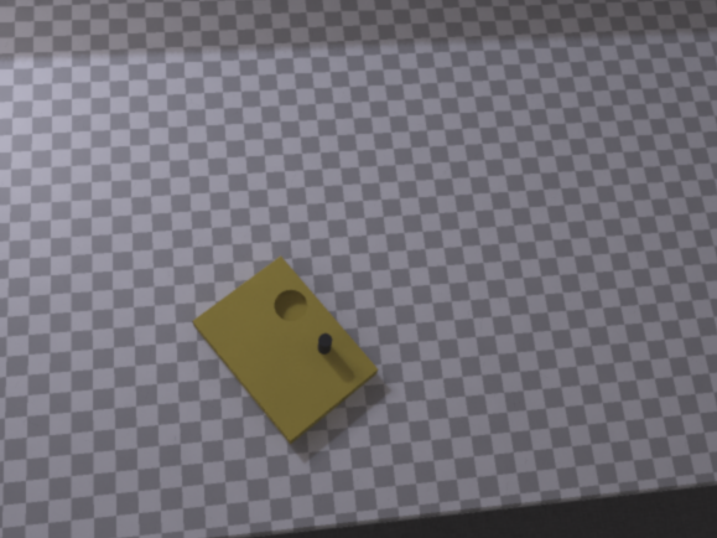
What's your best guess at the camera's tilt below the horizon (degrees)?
69

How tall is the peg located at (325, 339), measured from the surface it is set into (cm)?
3.2

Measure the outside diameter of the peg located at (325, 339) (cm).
1.4

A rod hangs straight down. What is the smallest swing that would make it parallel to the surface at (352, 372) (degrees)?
90

